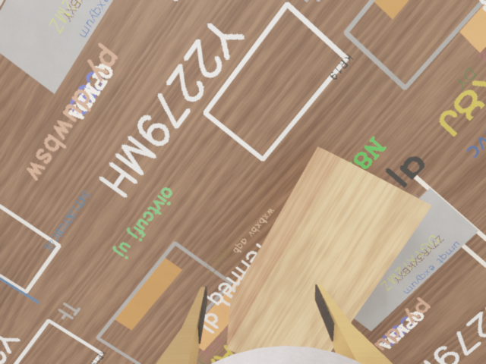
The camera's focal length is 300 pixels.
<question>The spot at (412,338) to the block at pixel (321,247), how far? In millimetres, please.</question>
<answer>Around 130 millimetres, point to point.</answer>
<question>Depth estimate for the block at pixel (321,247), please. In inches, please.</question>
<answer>Depth: 5.9 inches.</answer>
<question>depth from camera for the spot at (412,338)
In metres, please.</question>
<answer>That's 0.213 metres.</answer>
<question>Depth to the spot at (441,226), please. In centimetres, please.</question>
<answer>I'd estimate 19.2 centimetres.</answer>
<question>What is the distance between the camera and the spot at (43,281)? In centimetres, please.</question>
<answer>Close to 20.4 centimetres.</answer>
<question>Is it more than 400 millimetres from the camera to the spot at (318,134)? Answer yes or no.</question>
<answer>No.</answer>
